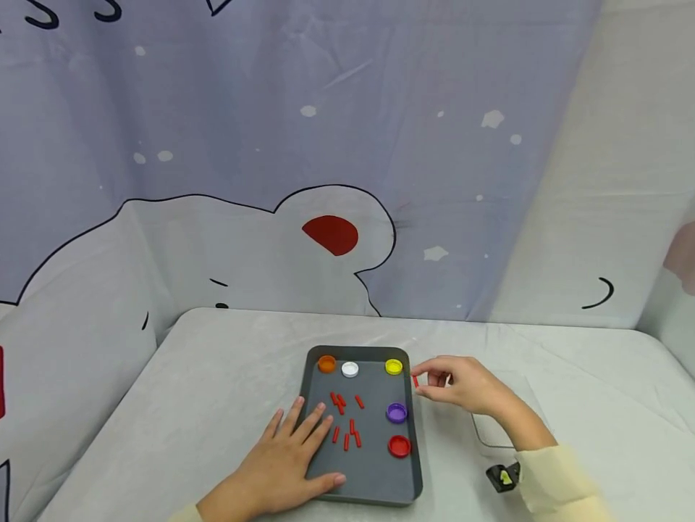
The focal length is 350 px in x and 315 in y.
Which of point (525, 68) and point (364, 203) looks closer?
point (525, 68)

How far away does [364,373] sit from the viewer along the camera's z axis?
0.662 metres

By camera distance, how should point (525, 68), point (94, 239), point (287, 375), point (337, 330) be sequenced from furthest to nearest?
point (337, 330)
point (287, 375)
point (94, 239)
point (525, 68)

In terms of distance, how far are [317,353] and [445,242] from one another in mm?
335

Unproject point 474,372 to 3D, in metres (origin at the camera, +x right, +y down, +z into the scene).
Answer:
(0.169, 0.163, 0.480)

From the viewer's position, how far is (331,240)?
0.684 meters

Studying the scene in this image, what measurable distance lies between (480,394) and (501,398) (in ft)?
0.080

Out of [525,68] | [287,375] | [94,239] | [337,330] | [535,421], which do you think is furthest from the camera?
[337,330]

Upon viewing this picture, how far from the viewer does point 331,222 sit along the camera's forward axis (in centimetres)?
66.0

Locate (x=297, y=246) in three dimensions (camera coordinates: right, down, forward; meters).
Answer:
(-0.101, -0.032, 0.704)

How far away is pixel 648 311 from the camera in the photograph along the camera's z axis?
74.6 cm

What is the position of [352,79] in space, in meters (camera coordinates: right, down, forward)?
(0.006, -0.285, 0.507)

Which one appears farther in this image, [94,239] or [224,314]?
[224,314]

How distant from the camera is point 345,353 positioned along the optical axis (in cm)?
69.0

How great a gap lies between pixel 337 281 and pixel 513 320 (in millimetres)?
388

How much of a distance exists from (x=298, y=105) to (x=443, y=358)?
0.463 metres

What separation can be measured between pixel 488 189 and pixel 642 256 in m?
0.329

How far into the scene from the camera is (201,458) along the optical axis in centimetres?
53.2

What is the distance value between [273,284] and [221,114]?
15.03 inches

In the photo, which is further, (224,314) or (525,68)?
(224,314)

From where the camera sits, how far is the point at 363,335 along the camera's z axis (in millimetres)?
745

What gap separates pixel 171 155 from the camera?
1.925 ft

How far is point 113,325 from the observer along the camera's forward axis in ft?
2.038
